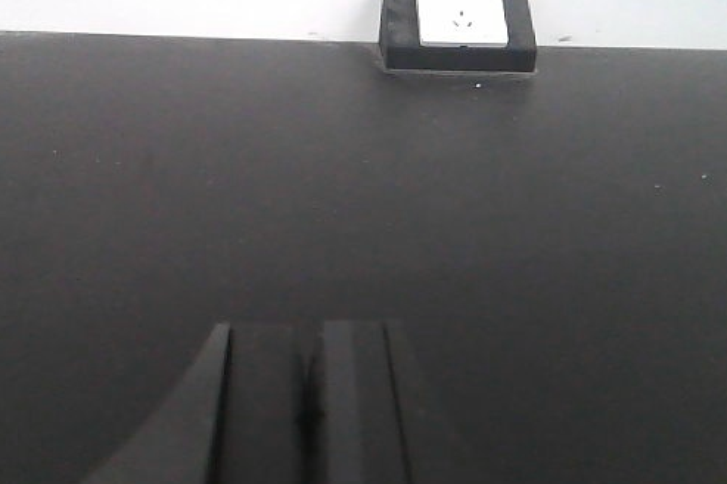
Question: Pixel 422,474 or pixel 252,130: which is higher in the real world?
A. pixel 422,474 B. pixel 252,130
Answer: A

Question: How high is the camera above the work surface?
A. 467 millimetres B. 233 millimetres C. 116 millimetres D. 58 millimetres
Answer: B

